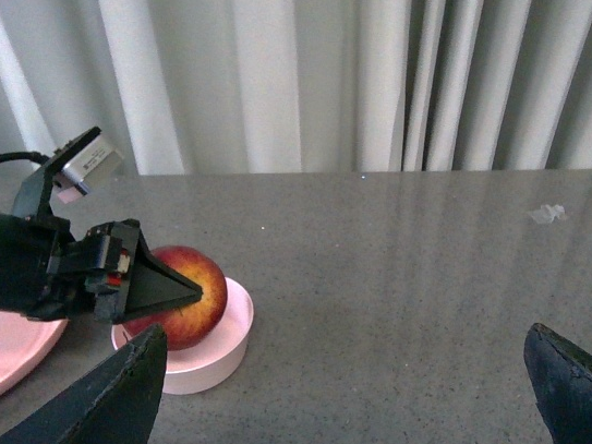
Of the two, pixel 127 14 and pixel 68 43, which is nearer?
pixel 127 14

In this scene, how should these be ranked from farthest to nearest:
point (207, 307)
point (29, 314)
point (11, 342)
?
1. point (11, 342)
2. point (207, 307)
3. point (29, 314)

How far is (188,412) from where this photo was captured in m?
0.34

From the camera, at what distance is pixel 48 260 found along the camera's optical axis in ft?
0.89

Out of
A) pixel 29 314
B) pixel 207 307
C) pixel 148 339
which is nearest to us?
pixel 148 339

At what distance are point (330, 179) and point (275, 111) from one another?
14.2cm

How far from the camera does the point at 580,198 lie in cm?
64.8

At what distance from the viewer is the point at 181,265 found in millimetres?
331

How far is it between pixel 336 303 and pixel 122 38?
1.556 feet

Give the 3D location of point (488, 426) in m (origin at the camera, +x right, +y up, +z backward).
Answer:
(0.151, -0.159, -0.326)

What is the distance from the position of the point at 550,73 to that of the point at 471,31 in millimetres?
148

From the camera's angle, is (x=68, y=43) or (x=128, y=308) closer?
(x=128, y=308)

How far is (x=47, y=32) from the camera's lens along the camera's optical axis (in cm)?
63.1

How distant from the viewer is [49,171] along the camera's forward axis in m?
0.29

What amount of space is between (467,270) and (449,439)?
0.23 m

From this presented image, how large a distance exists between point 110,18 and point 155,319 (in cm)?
47.4

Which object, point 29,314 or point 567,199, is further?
point 567,199

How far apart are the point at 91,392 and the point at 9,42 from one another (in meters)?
0.71

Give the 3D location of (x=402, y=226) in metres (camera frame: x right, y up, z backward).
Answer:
(0.146, -0.006, -0.587)

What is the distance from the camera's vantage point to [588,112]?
2.183 ft

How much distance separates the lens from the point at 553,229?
0.57m

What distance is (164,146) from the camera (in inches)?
28.36

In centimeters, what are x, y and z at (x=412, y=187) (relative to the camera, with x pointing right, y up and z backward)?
(18.8, 5.6, -69.7)
